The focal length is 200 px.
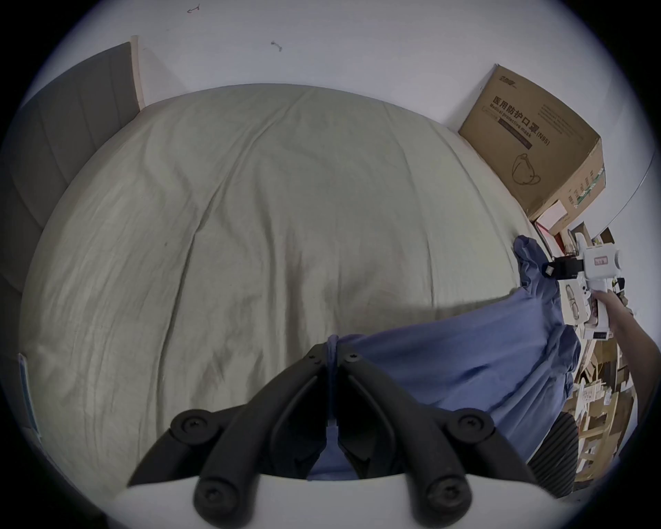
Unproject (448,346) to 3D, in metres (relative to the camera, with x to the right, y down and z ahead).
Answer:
(0.111, 0.077, 0.154)

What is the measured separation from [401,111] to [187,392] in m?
0.943

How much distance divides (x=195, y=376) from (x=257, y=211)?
0.561 feet

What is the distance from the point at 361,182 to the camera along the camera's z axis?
0.850 feet

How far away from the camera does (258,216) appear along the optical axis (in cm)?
19.5

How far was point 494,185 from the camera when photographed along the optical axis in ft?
1.529

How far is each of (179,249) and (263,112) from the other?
0.371 m

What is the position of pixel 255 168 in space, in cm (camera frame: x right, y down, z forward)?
(-10.2, -13.1, 23.2)

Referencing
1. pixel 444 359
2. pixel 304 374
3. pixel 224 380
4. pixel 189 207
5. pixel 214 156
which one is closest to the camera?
pixel 304 374

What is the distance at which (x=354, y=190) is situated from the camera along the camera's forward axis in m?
0.246

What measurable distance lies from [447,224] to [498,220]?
229 millimetres

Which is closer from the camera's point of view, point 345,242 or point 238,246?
point 238,246

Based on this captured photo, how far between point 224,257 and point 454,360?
24.1cm

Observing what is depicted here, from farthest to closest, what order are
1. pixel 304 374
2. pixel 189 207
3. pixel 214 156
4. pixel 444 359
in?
pixel 214 156 → pixel 189 207 → pixel 444 359 → pixel 304 374

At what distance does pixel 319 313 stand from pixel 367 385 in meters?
0.101

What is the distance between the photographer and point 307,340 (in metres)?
0.150

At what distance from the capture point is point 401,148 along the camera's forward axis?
0.360 metres

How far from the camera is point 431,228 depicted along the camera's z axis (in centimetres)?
24.8

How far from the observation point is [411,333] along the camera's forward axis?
0.156 meters

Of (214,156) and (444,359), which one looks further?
(214,156)

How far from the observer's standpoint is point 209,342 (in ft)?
0.432

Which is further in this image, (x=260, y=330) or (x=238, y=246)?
(x=238, y=246)

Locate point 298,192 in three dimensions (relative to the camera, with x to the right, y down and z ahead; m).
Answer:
(-0.038, -0.088, 0.224)
